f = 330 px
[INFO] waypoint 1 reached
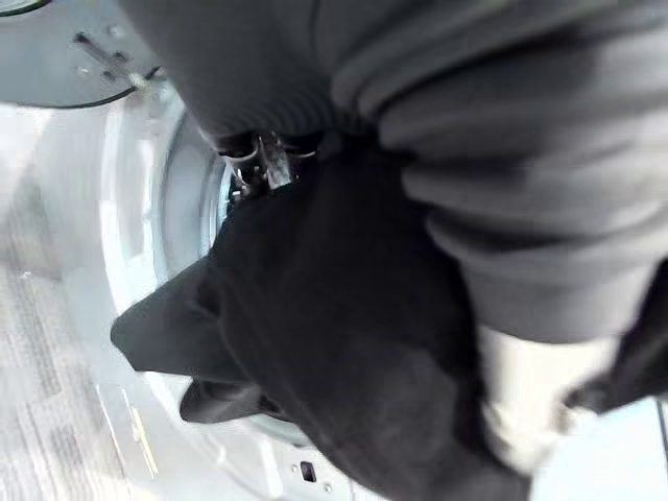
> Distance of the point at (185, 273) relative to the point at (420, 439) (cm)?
Around 12.0 cm, point to point.
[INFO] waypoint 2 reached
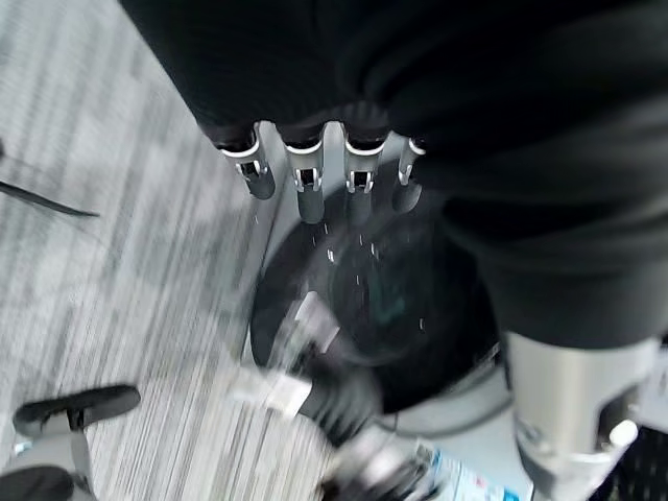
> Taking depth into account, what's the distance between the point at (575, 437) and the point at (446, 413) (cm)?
That's roughly 41.5 cm.
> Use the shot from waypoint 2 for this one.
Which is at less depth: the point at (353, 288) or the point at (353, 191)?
The point at (353, 191), by the look of it.
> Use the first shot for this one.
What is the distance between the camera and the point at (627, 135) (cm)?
4.8 cm, roughly.
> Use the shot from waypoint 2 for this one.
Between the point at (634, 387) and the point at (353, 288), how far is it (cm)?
It's about 54.7 cm.
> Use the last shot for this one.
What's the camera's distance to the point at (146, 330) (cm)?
Looks like 64.0 cm.
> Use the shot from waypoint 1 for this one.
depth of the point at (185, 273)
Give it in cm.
15.1 cm or so.
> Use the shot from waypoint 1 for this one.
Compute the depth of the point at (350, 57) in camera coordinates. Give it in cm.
Somewhere near 6.1 cm.
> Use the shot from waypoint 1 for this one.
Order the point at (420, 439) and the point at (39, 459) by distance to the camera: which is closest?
It's the point at (420, 439).
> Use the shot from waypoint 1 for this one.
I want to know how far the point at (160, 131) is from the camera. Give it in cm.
27.6 cm.
